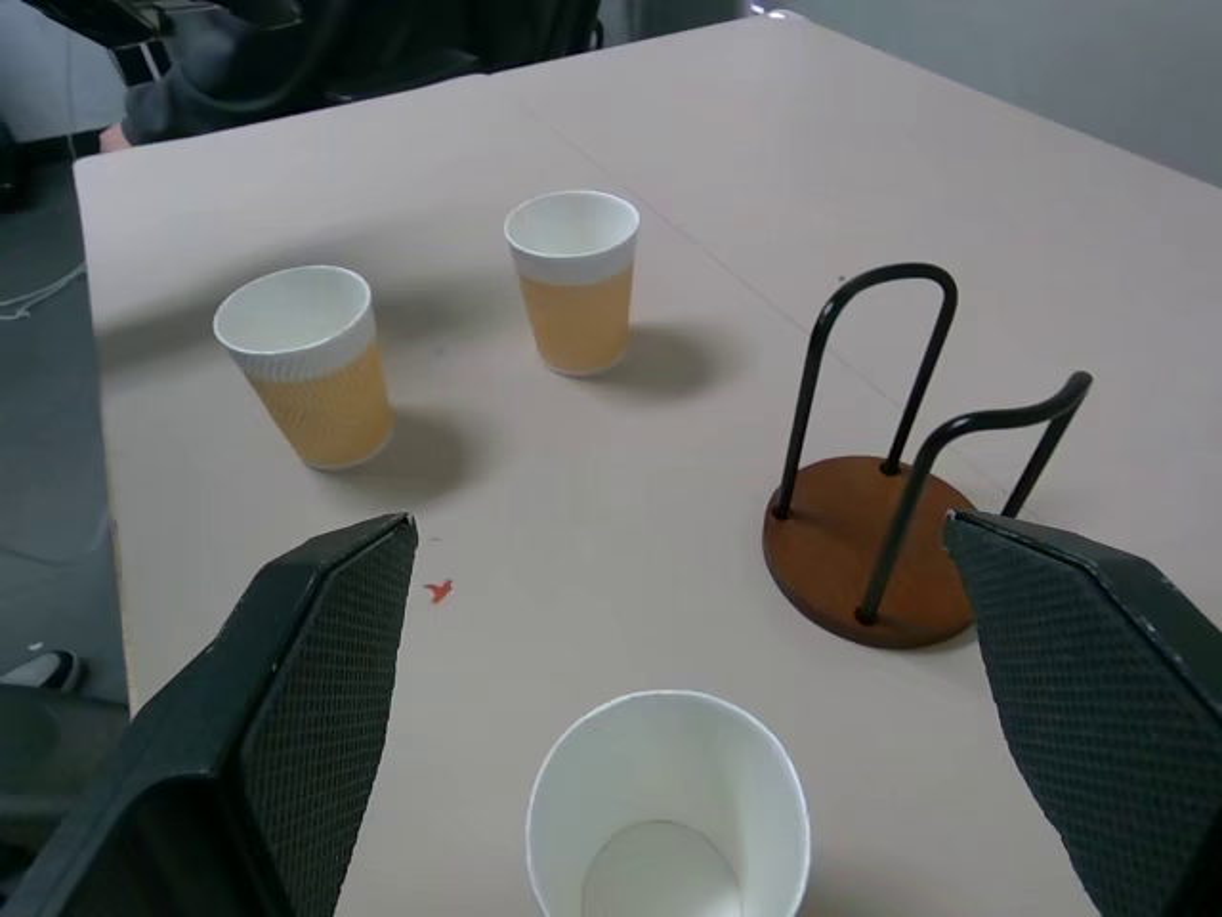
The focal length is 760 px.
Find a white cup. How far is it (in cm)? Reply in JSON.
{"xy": [669, 803], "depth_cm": 25.1}
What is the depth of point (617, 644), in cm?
31.2
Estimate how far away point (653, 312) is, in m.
0.474
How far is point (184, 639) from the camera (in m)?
0.322
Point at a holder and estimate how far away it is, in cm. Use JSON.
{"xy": [850, 520], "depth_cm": 34.2}
